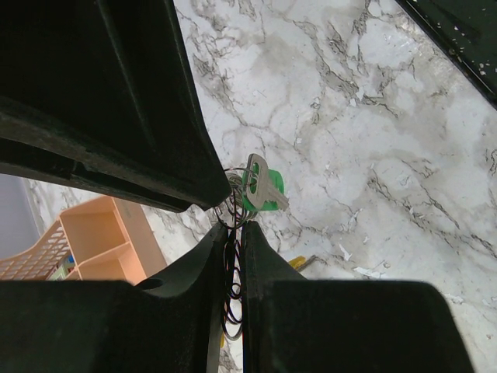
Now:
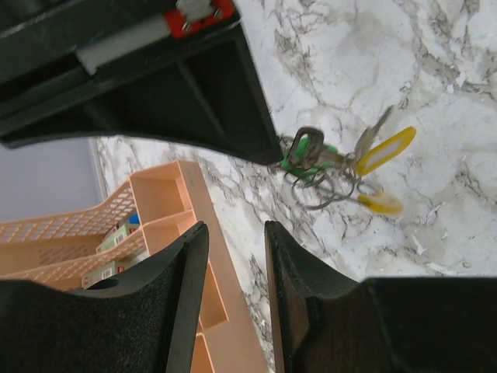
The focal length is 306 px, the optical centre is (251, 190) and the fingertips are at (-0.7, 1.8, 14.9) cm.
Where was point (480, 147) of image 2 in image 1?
[383, 154]
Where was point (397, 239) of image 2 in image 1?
[325, 248]
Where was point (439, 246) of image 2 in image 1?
[362, 250]
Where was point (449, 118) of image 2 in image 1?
[355, 130]
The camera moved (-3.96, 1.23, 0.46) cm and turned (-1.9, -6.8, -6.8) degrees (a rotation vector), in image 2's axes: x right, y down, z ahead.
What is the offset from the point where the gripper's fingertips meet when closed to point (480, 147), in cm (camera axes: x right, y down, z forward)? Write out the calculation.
Match in image 1: (383, 154)
Lens distortion: small
Corrected for the turn = (383, 154) rotated by (1.9, 6.8, 6.8) degrees = (433, 160)
Parallax in x = 433 - 480 = -47 px
Pixels from centre = 433 - 251 = 182 px
Depth = (focal length · move right - pixels from centre · move ahead) / parallax = (306 · (-3.96) - 182 · 0.46) / (-47) = (-1211.76 - 83.72) / (-47) = -1295.48 / (-47) = 27.6 cm
Right of the camera ≈ 21.0 cm
Down from the camera ≈ -3.9 cm
From the fingertips = (right, down, depth) - fingertips = (21.0, -3.9, 27.6) - (-0.7, 1.8, 14.9) = (21.7, -5.7, 12.7) cm
If I closed now, would that point be between the fingertips? no
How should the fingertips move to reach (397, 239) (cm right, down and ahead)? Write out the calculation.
Match in image 1: (325, 248)
Lens distortion: small
Corrected for the turn = (325, 248) rotated by (1.9, 6.8, 6.8) degrees = (357, 250)
Parallax in x = 357 - 397 = -40 px
Pixels from centre = 357 - 251 = 106 px
Depth = (focal length · move right - pixels from centre · move ahead) / parallax = (306 · (-3.96) - 106 · 0.46) / (-40) = (-1211.76 - 48.76) / (-40) = -1260.52 / (-40) = 31.5 cm
Right of the camera ≈ 15.2 cm
Down from the camera ≈ 5.1 cm
From the fingertips = (right, down, depth) - fingertips = (15.2, 5.1, 31.5) - (-0.7, 1.8, 14.9) = (15.9, 3.3, 16.6) cm
If I closed now, would that point be between the fingertips? no
